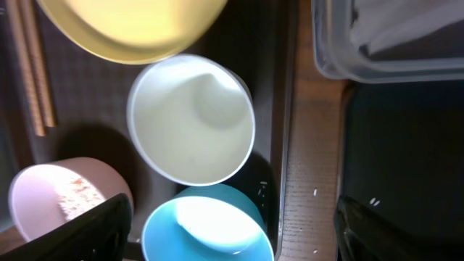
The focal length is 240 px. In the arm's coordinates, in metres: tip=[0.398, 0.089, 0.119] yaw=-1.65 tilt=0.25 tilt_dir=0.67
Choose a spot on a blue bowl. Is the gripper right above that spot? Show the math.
Blue bowl: pixel (206, 228)
Going straight down, the gripper lands at: (243, 171)
Offset right in the picture ≈ -0.048 m
Offset up in the picture ≈ -0.109 m
Picture right, in the arm's axes = (cos(yaw), sin(yaw)) = (cos(-1.65), sin(-1.65)) = (-0.079, -0.997)
Picture up, in the arm's axes = (-sin(yaw), cos(yaw)) = (0.997, -0.079)
Move = offset right × picture right + offset up × picture up = -0.048 × (-0.079, -0.997) + (-0.109) × (0.997, -0.079) = (-0.105, 0.056) m
Goal = tip + move = (0.398, 0.089) + (-0.105, 0.056) = (0.293, 0.145) m
Distance to move = √((-0.105)² + 0.056²) = 0.119 m
Lined up (within 0.02 m)? 0.119 ≥ 0.02, so no
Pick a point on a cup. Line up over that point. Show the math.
Cup: pixel (192, 119)
Going straight down, the gripper lands at: (243, 171)
Offset right in the picture ≈ -0.054 m
Offset up in the picture ≈ 0.014 m
Picture right, in the arm's axes = (cos(yaw), sin(yaw)) = (cos(-1.65), sin(-1.65)) = (-0.079, -0.997)
Picture up, in the arm's axes = (-sin(yaw), cos(yaw)) = (0.997, -0.079)
Move = offset right × picture right + offset up × picture up = -0.054 × (-0.079, -0.997) + 0.014 × (0.997, -0.079) = (0.018, 0.053) m
Goal = tip + move = (0.398, 0.089) + (0.018, 0.053) = (0.416, 0.142) m
Distance to move = √(0.018² + 0.053²) = 0.056 m
Lined up before moving (within 0.02 m)? 0.056 ≥ 0.02, so no
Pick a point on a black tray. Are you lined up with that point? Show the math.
Black tray: pixel (406, 145)
Going straight down, the gripper lands at: (243, 171)
Offset right in the picture ≈ 0.127 m
Offset up in the picture ≈ -0.003 m
Picture right, in the arm's axes = (cos(yaw), sin(yaw)) = (cos(-1.65), sin(-1.65)) = (-0.079, -0.997)
Picture up, in the arm's axes = (-sin(yaw), cos(yaw)) = (0.997, -0.079)
Move = offset right × picture right + offset up × picture up = 0.127 × (-0.079, -0.997) + (-0.003) × (0.997, -0.079) = (-0.013, -0.126) m
Goal = tip + move = (0.398, 0.089) + (-0.013, -0.126) = (0.385, -0.037) m
Distance to move = √((-0.013)² + (-0.126)²) = 0.127 m
Lined up (within 0.02 m)? 0.127 ≥ 0.02, so no
